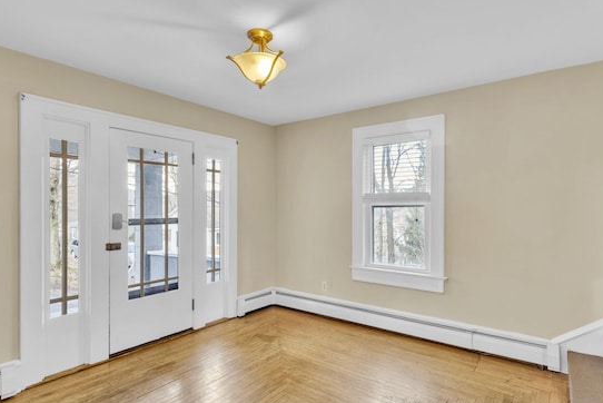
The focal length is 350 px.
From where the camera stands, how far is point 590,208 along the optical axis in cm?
261

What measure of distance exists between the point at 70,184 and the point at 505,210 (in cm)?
365

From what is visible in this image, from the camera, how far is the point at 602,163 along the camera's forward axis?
8.45 feet

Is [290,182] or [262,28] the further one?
[290,182]

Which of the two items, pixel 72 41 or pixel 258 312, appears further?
pixel 258 312

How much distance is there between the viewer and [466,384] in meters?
2.57

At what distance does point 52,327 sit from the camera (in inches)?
109

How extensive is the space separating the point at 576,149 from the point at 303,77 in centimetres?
227

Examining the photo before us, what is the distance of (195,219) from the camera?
3.76m

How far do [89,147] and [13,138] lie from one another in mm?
493

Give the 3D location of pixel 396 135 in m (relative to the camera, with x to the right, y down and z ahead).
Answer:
(1.00, -0.70, 3.67)

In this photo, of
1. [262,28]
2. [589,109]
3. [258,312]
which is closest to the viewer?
[262,28]

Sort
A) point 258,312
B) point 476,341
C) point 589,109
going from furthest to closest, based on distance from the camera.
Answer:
1. point 258,312
2. point 476,341
3. point 589,109

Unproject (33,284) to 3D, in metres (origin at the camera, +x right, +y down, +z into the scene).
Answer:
(-1.96, 0.61, 2.64)

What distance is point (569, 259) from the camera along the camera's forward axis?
2.70 m

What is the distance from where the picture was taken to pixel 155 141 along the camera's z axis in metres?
3.43

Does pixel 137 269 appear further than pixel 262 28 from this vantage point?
Yes

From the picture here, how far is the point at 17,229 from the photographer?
8.47ft

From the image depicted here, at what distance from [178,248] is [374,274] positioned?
6.84 ft

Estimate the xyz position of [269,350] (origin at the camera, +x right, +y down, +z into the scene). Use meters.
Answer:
(-0.29, 1.38, 3.24)

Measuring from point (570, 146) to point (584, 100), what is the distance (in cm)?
36

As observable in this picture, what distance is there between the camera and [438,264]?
3335mm

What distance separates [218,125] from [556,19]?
317cm
